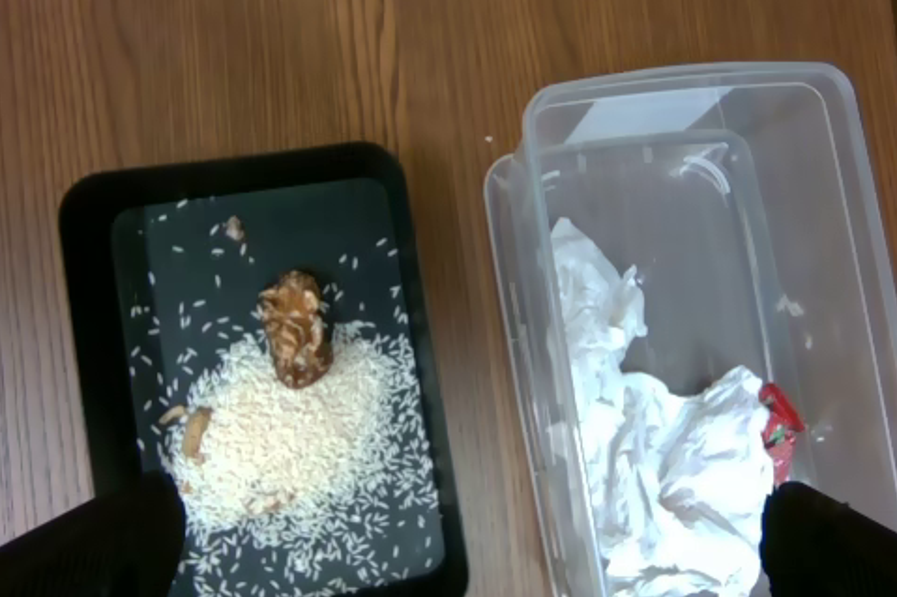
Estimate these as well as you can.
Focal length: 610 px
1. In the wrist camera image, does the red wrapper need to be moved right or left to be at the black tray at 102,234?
left
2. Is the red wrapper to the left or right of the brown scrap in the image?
right
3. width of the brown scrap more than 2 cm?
yes
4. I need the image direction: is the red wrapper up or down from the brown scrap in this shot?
down
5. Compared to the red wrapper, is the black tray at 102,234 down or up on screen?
up
